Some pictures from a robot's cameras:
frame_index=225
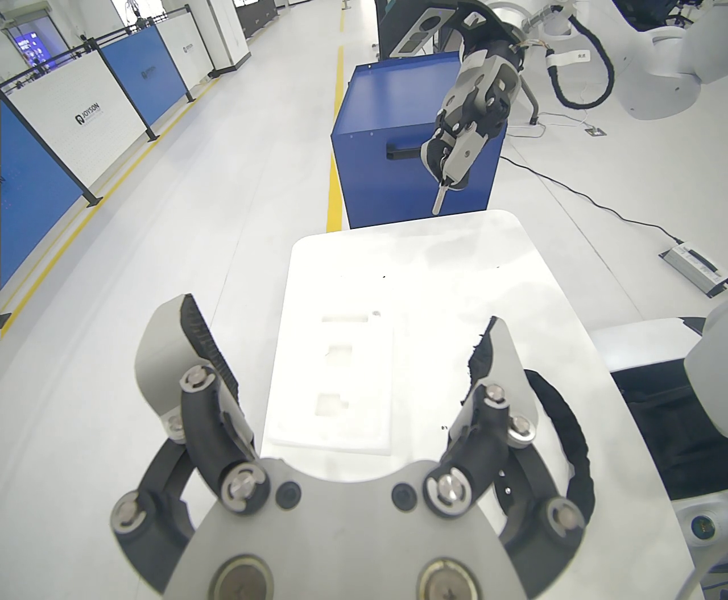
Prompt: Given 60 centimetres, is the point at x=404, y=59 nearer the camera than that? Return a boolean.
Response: false

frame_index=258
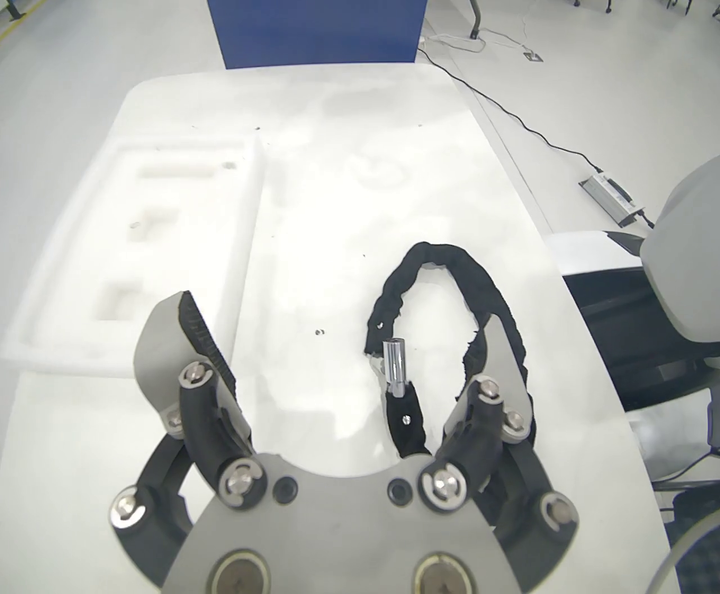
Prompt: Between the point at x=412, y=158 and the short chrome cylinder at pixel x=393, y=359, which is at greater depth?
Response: the point at x=412, y=158

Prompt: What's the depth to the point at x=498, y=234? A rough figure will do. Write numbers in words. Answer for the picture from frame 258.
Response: thirty-three centimetres

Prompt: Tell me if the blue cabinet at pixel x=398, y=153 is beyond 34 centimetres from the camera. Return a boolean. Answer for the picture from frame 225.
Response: true

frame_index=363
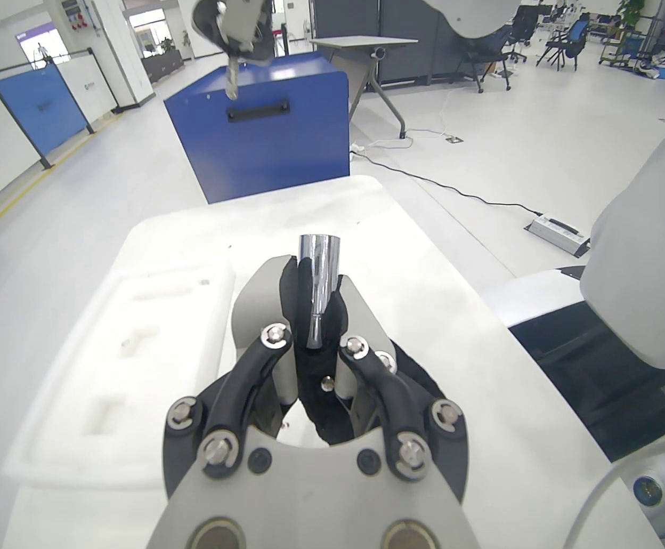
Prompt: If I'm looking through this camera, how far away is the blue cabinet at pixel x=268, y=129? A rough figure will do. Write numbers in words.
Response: fifty-nine centimetres

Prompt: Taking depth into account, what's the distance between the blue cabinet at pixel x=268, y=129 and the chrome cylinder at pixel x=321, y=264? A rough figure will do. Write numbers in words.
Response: sixty centimetres

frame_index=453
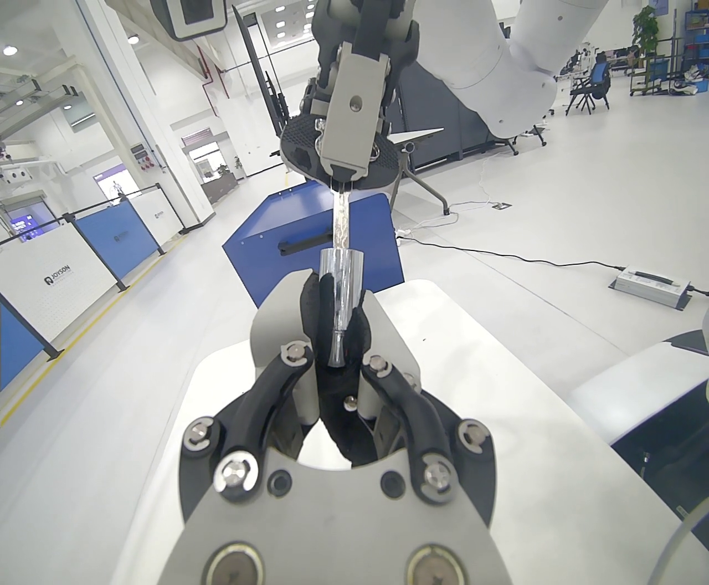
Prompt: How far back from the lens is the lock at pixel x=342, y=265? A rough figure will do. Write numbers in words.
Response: twelve centimetres

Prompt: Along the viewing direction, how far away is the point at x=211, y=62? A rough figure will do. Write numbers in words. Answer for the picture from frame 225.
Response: four hundred seventy-two centimetres

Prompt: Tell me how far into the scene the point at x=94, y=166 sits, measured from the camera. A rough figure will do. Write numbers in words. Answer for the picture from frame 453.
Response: four hundred forty-seven centimetres

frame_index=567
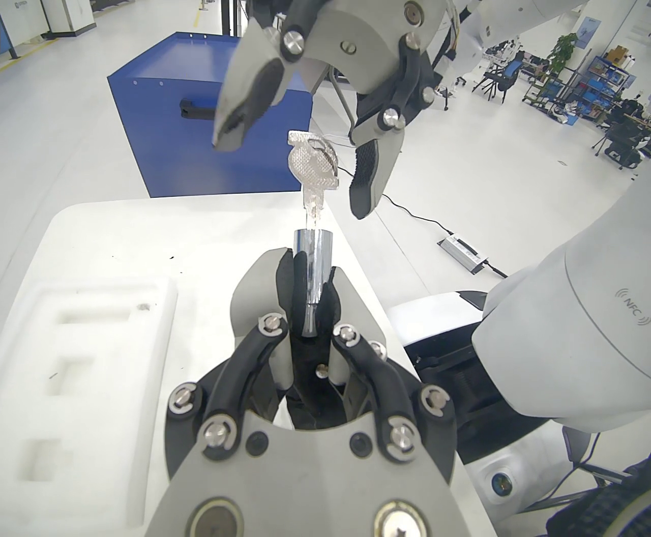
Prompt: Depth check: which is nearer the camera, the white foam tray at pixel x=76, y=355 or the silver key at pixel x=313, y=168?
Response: the silver key

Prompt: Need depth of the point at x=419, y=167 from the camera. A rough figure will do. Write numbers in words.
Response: two hundred twenty-four centimetres

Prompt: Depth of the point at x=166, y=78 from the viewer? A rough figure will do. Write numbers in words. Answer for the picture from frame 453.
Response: five hundred two centimetres

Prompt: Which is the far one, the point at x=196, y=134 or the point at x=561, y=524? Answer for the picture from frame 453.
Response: the point at x=196, y=134

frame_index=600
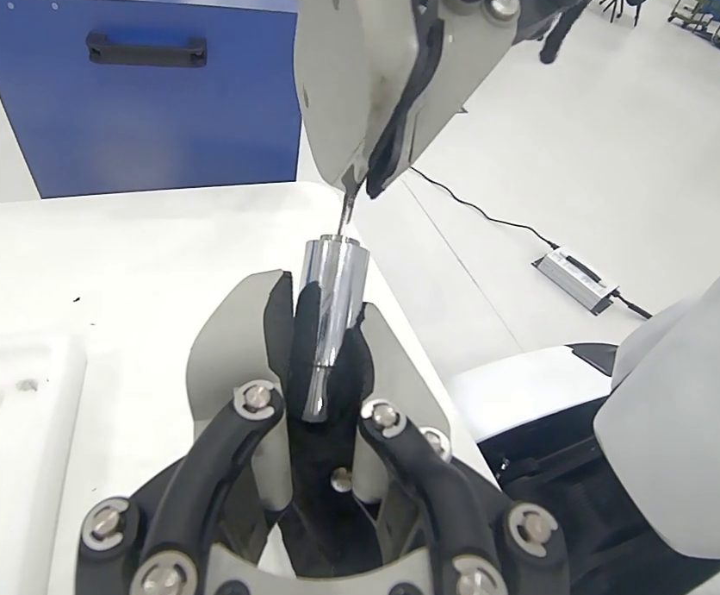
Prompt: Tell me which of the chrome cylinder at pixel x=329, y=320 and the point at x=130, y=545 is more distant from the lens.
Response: the chrome cylinder at pixel x=329, y=320

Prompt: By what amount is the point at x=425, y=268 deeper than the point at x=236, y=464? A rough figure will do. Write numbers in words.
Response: one hundred forty-five centimetres

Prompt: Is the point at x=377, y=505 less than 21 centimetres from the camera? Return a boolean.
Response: true

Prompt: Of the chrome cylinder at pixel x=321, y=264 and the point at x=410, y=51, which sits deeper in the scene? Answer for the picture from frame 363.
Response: the point at x=410, y=51

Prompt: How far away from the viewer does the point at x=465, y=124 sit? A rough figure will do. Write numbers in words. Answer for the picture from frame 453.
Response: three hundred sixty-seven centimetres

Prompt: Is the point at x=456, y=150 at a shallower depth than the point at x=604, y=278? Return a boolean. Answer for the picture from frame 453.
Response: false

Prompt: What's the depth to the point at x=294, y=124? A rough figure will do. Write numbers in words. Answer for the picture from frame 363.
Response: fifty-nine centimetres

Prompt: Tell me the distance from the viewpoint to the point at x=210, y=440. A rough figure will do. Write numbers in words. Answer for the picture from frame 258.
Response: seven centimetres

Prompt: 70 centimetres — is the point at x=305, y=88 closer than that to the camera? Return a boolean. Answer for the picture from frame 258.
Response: true

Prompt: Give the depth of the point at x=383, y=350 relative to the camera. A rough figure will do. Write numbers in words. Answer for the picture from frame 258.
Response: twenty-three centimetres

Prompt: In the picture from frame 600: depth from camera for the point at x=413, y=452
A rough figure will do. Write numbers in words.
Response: eight centimetres

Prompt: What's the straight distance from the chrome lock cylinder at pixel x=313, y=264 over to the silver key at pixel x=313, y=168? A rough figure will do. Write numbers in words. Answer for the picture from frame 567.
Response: five centimetres

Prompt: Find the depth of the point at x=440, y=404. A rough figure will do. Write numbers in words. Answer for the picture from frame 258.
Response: twenty-four centimetres

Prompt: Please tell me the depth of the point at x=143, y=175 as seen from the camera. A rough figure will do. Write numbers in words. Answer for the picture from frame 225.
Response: two hundred eighty-one centimetres

